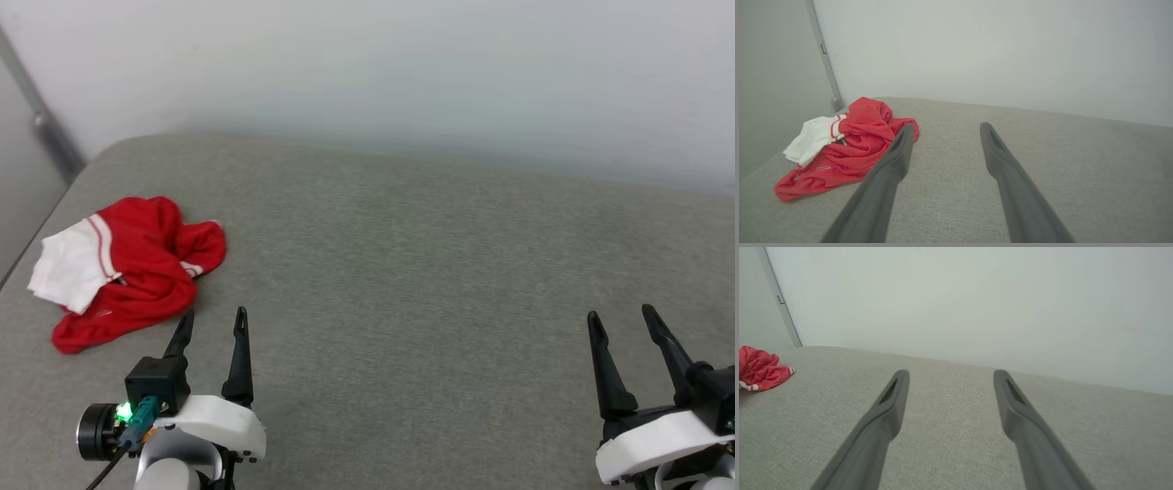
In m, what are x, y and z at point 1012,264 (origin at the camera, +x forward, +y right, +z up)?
(0.508, 0.136, 0.253)

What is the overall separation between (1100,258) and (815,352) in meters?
0.733

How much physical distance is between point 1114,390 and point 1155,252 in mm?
298

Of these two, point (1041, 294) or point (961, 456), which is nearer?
point (961, 456)

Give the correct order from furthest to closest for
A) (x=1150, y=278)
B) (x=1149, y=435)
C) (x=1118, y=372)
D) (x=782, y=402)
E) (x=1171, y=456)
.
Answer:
(x=1118, y=372) → (x=1150, y=278) → (x=782, y=402) → (x=1149, y=435) → (x=1171, y=456)

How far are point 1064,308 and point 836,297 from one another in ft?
2.430

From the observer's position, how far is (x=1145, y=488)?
0.710 ft

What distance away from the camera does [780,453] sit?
25.9cm

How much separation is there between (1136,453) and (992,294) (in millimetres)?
443

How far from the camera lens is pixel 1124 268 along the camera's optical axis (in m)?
0.441

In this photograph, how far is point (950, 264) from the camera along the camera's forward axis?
555mm

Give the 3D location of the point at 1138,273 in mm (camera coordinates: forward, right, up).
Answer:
(436, 384, 201)

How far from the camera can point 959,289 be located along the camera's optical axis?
1.895 feet

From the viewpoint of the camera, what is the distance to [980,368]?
1.524ft

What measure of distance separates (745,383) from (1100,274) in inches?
30.33

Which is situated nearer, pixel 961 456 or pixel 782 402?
pixel 961 456

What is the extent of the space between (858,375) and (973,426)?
0.269m

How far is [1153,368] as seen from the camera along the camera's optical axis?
50.9 cm

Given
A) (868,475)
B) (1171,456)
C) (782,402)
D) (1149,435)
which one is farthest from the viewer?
(782,402)

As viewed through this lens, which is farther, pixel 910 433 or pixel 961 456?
pixel 910 433

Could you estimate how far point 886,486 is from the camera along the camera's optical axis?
0.729ft

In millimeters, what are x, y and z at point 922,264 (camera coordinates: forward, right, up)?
(578, -92, 293)

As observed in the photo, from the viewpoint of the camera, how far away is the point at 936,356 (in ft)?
2.305
